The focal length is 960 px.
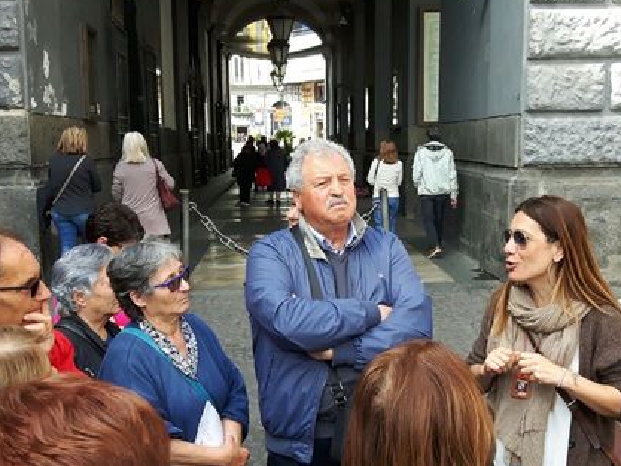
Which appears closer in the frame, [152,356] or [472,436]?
[472,436]

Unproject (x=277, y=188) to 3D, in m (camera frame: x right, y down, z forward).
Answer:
(-0.80, -1.10, 24.12)

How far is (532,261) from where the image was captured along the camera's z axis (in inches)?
112

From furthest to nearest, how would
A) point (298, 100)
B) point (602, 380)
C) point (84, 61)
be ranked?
point (298, 100), point (84, 61), point (602, 380)

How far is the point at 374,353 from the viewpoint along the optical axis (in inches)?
116

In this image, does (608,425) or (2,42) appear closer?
(608,425)

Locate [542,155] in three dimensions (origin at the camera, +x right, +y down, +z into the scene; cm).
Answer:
(205, -68, 842)

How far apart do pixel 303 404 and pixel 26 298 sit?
0.95 metres

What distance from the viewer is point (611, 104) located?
8.35 meters

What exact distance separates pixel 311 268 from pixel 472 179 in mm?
7689

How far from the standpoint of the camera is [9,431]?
1570mm

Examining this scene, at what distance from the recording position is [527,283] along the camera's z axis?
116 inches

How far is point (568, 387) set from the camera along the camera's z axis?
266 cm

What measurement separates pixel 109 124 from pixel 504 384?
9855 mm

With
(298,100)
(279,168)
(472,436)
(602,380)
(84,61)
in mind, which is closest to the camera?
(472,436)

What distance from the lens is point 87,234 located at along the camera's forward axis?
14.9 feet

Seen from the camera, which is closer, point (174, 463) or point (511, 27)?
point (174, 463)

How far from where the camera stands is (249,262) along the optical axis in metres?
3.16

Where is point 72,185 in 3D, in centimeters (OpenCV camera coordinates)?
(-193, -38, 800)

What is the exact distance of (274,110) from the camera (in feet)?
173

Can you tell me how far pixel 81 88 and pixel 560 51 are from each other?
4830 millimetres

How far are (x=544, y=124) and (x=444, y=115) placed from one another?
3970mm

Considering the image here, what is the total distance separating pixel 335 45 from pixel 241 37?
1486 centimetres
